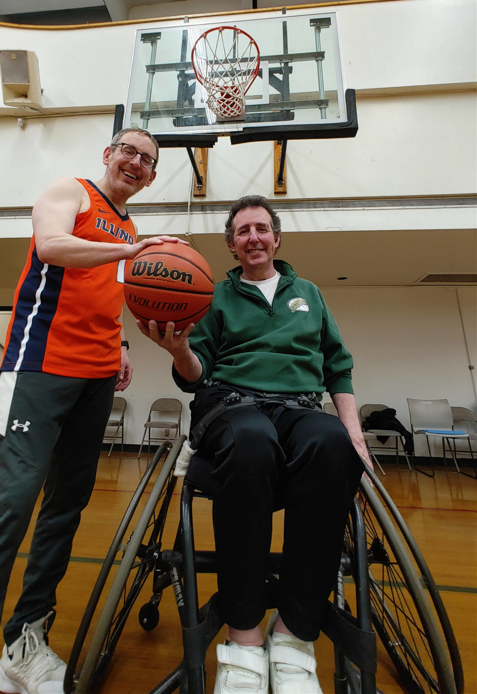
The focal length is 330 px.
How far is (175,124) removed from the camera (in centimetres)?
246

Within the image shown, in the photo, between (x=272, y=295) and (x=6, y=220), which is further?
(x=6, y=220)

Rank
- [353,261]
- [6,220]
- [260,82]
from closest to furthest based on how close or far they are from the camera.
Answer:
[260,82]
[6,220]
[353,261]

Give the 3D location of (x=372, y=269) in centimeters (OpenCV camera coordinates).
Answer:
(157, -91, 392)

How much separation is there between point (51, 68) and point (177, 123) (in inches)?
77.7

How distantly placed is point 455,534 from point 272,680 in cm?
192

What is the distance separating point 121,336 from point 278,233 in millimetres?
663

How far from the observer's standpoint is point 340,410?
107cm

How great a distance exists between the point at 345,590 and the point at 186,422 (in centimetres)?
329

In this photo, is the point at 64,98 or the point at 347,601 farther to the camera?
the point at 64,98

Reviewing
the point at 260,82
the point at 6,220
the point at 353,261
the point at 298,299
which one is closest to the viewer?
the point at 298,299

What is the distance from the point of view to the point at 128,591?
1.40 metres

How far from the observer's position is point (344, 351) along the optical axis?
3.65 feet

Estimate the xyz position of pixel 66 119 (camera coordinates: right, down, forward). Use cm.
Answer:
(-168, -222, 327)

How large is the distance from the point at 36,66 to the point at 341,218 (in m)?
3.21

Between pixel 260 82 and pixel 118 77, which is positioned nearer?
pixel 260 82

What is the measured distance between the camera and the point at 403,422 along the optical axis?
14.2 ft

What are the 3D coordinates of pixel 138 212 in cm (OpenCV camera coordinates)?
(-92, -124, 308)

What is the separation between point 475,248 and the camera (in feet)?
10.7

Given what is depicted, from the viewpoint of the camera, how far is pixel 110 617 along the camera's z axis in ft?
2.24

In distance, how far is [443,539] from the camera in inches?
76.3

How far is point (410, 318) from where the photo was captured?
4508 mm

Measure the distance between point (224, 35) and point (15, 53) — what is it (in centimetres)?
202
